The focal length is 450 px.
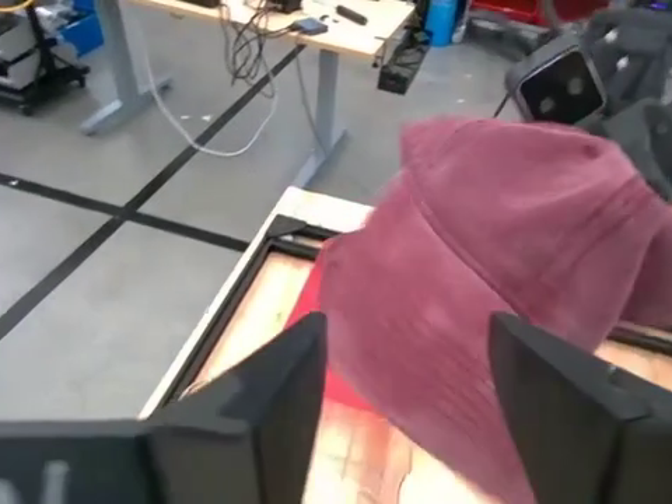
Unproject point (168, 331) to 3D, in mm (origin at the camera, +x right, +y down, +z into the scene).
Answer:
(-606, 289, 1694)

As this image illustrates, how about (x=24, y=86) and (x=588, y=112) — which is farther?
(x=24, y=86)

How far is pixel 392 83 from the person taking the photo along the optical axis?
2.068 m

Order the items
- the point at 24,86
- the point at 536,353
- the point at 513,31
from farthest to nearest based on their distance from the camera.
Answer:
the point at 513,31
the point at 24,86
the point at 536,353

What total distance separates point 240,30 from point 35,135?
1406 millimetres

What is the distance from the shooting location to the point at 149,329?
5.556ft

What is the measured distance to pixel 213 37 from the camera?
3.718 metres

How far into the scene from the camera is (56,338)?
164.4 centimetres

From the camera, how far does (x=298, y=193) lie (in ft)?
3.099

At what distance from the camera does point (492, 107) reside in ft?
10.897

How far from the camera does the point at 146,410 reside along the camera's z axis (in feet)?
1.929

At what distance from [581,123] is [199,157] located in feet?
8.097

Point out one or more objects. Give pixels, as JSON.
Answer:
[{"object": "hat", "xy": [520, 238]}]

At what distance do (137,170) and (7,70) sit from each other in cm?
88.8

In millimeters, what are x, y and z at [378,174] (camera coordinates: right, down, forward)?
(244, -434, 2537)

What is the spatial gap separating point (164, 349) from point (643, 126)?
1.655m

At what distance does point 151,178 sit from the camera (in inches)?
93.17

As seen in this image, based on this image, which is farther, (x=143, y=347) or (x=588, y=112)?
(x=143, y=347)
